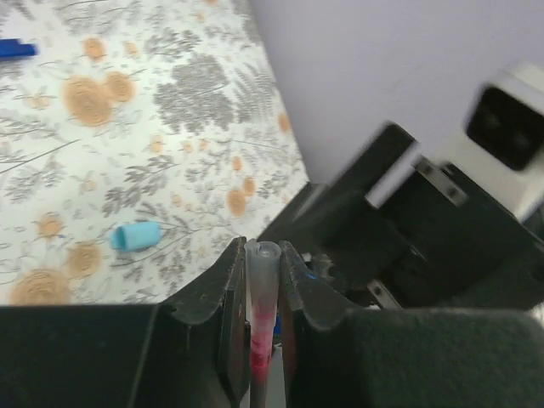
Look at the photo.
Query: For this image, determine the depth of the spot at pixel (512, 347). (Unit: centimetres) Format: JSON
Result: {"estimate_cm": 3.1}
Query: For this image, determine the depth of the spot at pixel (164, 37). (Unit: centimetres) Format: JSON
Result: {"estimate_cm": 38.9}
Query: For this image, determine the depth of the spot at pixel (78, 359). (Unit: centimetres) Format: JSON
Result: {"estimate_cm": 3.1}
Query: For this image, determine the depth of the spot at pixel (361, 351). (Unit: centimetres) Format: JSON
Result: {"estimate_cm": 3.1}
Query: For this image, determine the depth of the spot at pixel (28, 102). (Unit: centimetres) Format: JSON
Result: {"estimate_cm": 25.9}
Query: For this image, determine the depth of the spot at pixel (293, 125). (Unit: centimetres) Format: JSON
Result: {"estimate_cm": 67.1}
Query: What depth does the camera see the spot at pixel (28, 152) at in centimetres? Format: JSON
Result: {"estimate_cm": 25.4}
